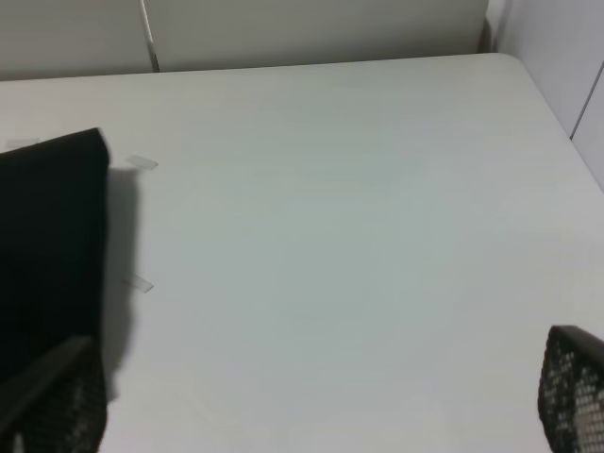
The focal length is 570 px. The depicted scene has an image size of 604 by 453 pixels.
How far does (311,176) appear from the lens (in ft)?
1.79

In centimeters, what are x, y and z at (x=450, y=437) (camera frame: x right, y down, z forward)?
(9.3, 13.4, 36.9)

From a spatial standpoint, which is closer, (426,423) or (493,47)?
(426,423)

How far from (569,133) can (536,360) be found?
0.28 metres

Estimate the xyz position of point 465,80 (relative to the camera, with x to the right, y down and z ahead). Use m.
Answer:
(0.184, -0.167, 0.658)

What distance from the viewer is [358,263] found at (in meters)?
0.47

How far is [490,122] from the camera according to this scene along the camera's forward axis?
23.73 inches

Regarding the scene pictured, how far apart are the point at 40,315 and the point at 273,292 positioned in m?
0.17

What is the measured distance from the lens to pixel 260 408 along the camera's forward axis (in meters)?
0.39

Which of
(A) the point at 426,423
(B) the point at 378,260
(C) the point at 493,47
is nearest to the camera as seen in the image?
(A) the point at 426,423

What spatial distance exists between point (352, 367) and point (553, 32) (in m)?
0.43

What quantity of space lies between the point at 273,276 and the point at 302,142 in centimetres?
17.6

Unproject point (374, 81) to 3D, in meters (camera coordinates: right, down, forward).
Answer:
(0.081, -0.167, 0.661)

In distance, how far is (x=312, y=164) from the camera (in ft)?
1.83

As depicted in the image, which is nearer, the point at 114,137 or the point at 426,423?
the point at 426,423

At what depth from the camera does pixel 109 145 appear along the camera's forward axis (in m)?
0.58

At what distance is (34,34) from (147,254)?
36.5 cm

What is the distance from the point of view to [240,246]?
0.49 metres

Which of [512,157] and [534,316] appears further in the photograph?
[512,157]

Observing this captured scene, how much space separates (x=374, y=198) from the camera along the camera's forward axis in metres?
0.53

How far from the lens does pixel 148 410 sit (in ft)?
1.27

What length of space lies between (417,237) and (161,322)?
0.725ft

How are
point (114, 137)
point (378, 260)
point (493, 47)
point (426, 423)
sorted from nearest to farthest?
1. point (426, 423)
2. point (378, 260)
3. point (114, 137)
4. point (493, 47)
